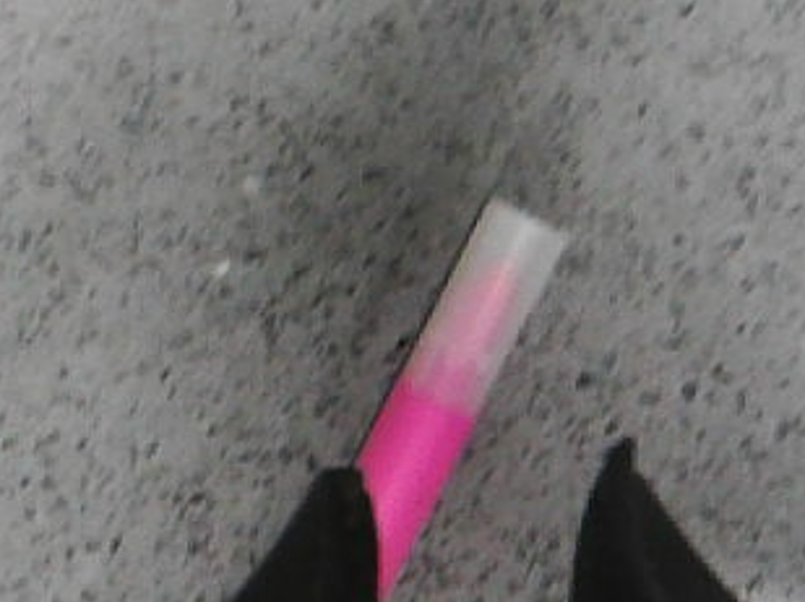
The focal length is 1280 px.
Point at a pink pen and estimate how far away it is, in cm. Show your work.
Location: (420, 431)
Edge pixels: (402, 378), (476, 416)
Apparent size = √((476 - 402)² + (416 - 378)²) = 83 px
Physical size ≈ 1.5 cm
Depth = focal length · physical size / apparent size = 1280 · 1.5 / 83 = 23.1 cm
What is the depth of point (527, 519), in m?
0.231
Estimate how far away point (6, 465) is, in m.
0.246
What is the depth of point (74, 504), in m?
0.244
